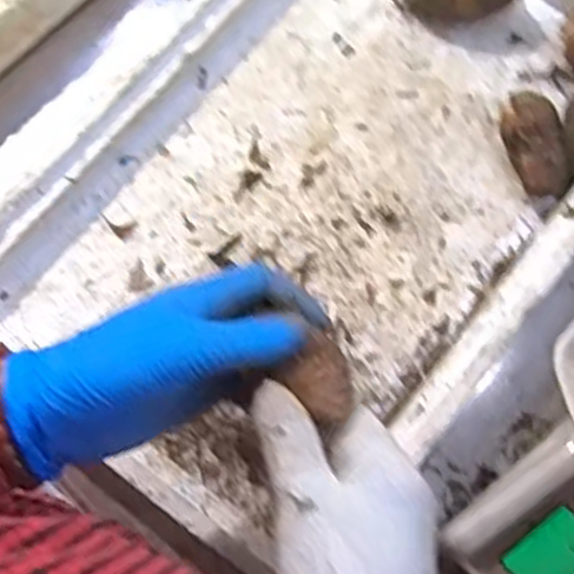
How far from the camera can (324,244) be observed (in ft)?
1.910

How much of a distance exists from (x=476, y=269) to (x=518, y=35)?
0.588ft

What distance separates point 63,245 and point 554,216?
1.045ft

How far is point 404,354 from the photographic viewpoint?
0.559 m

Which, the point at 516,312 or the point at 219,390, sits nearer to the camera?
the point at 219,390

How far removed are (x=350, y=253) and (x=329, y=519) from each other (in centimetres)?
25.5

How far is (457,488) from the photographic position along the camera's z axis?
553mm

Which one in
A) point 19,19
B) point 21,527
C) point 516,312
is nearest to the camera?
point 21,527

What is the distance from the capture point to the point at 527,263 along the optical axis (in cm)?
56.6

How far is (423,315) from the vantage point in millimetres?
567

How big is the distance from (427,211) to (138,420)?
0.285 metres

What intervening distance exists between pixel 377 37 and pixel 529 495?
33.6 cm

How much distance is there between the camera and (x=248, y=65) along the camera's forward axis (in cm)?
62.2

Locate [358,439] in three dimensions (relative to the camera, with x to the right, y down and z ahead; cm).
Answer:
(3.2, 6.7, 38.4)

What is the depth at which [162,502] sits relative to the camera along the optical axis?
48.5cm

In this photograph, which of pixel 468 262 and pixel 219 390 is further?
pixel 468 262

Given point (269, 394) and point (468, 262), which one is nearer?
point (269, 394)

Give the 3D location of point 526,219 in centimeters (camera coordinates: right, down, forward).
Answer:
(15.9, -4.3, 59.7)

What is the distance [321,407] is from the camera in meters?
0.384

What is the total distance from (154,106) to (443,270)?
0.714 feet

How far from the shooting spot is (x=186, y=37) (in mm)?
598

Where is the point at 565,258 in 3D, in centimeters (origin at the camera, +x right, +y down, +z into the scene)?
(17.3, -1.7, 55.8)

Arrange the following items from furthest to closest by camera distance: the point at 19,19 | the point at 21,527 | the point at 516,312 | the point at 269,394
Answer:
the point at 19,19 > the point at 516,312 > the point at 269,394 > the point at 21,527
